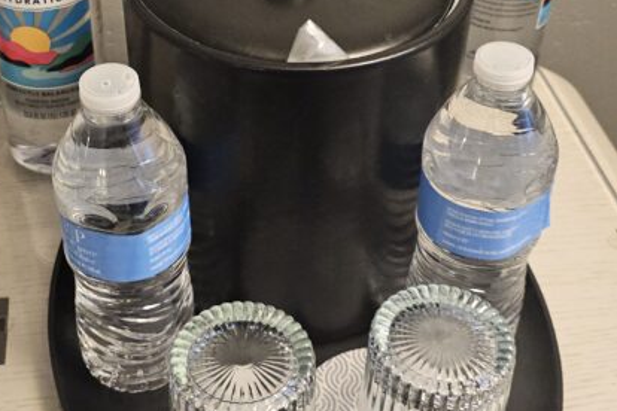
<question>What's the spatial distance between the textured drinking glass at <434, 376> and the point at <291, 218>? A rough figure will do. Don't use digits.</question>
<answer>twelve centimetres</answer>
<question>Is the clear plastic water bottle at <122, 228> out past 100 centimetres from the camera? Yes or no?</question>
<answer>no</answer>
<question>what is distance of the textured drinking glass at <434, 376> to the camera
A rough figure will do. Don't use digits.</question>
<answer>sixty-eight centimetres</answer>
